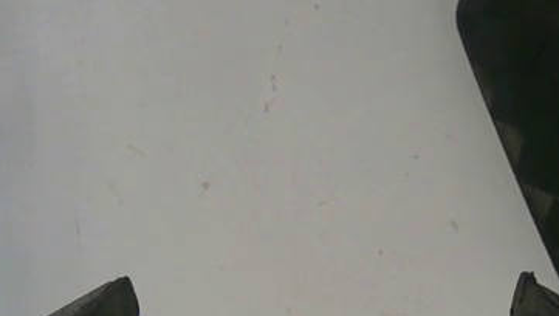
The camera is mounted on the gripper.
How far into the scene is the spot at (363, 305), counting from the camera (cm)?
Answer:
approximately 32.4 cm
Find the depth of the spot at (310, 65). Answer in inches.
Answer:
approximately 13.8 in
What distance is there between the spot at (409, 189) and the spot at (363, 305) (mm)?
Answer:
approximately 62 mm
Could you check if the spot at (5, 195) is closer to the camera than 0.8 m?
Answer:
yep
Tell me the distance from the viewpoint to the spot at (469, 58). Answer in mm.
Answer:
approximately 283 mm
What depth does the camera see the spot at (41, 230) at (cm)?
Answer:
approximately 44.7 cm
